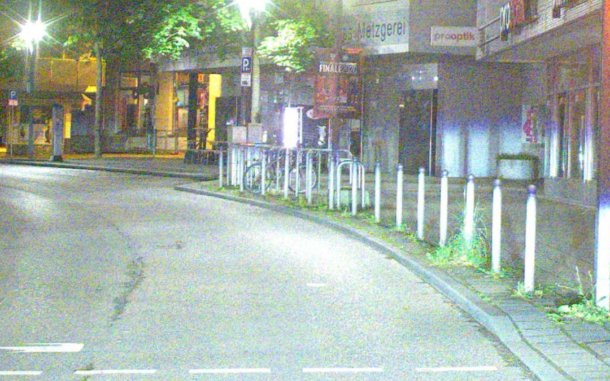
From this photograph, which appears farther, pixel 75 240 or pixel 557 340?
pixel 75 240

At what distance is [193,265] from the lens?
70.6 ft

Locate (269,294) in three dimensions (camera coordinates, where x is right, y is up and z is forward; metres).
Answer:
(-0.32, -0.94, 17.52)

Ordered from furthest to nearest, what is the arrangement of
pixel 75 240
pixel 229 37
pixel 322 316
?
pixel 229 37 > pixel 75 240 > pixel 322 316

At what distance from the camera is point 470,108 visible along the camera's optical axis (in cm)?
5124

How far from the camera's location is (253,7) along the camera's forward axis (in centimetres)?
5554

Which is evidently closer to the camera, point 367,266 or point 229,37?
point 367,266

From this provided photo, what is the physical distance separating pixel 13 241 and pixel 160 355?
12706 mm

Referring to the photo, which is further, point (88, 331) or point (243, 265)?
point (243, 265)

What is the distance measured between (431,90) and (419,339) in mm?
38253

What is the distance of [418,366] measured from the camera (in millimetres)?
12393

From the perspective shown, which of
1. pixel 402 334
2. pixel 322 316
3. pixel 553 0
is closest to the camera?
pixel 402 334

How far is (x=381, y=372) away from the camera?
12038 millimetres

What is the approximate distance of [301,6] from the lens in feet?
174

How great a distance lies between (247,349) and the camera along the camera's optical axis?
13.3 metres

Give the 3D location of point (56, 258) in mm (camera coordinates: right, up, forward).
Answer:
(-2862, -779, 22405)

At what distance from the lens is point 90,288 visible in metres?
18.2

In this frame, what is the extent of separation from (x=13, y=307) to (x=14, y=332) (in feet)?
6.02

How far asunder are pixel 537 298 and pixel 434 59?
36.6 m

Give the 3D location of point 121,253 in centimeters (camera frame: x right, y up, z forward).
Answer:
(-221, -75, 2339)

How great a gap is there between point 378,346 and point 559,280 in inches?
191

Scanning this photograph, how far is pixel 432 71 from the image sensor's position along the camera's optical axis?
52.2 m

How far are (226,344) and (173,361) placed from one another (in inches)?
43.7
